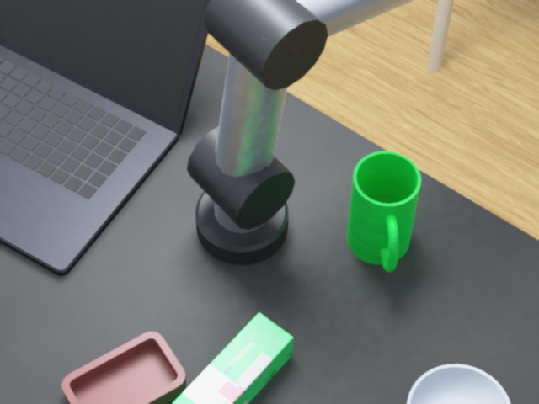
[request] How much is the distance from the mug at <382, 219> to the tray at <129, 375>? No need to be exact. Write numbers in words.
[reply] Thirty centimetres
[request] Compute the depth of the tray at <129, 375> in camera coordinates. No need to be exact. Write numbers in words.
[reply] One hundred twenty centimetres
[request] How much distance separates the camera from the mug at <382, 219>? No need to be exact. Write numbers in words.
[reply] One hundred twenty centimetres
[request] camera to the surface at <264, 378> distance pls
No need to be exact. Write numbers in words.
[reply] One hundred eighteen centimetres
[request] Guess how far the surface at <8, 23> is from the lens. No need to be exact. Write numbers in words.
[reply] One hundred forty-two centimetres
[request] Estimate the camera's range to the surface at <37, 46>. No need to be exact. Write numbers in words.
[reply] One hundred forty-one centimetres
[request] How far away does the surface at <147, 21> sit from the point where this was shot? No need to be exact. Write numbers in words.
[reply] One hundred thirty-three centimetres
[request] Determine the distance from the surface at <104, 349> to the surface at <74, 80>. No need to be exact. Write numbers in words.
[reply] Thirty-five centimetres
